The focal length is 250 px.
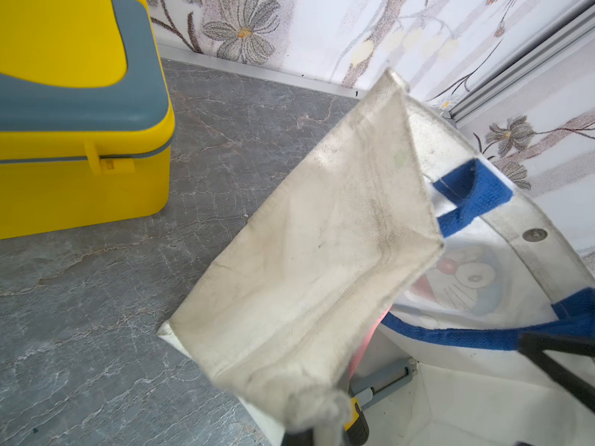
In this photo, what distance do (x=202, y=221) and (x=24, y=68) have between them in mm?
162

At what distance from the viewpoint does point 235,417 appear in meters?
0.249

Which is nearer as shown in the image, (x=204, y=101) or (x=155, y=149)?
(x=155, y=149)

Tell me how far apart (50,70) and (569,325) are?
0.319 m

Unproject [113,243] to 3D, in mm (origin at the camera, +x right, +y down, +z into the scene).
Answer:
(-161, 17, 233)

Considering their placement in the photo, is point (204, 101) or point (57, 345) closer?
point (57, 345)

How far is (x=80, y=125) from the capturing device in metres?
0.132

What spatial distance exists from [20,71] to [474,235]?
0.263 meters

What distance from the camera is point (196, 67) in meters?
0.298

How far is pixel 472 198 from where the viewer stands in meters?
0.132

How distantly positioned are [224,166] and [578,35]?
0.710 metres

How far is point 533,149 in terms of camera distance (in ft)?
1.757

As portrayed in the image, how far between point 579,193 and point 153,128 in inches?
29.89

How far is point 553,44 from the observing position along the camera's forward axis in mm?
474

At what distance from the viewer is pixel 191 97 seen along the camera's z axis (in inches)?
11.36

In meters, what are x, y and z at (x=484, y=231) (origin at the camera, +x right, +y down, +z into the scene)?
(0.125, 0.005, 0.158)

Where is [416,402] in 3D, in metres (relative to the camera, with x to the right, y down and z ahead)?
(0.142, 0.200, 0.288)

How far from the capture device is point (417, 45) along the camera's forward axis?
1.448 ft

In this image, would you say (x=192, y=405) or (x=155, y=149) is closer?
(x=155, y=149)

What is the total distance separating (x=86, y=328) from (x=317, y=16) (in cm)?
43.2

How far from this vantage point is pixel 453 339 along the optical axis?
0.207 meters

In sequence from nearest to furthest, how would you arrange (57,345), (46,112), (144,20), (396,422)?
(46,112)
(144,20)
(57,345)
(396,422)

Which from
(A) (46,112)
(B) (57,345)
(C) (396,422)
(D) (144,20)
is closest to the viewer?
(A) (46,112)
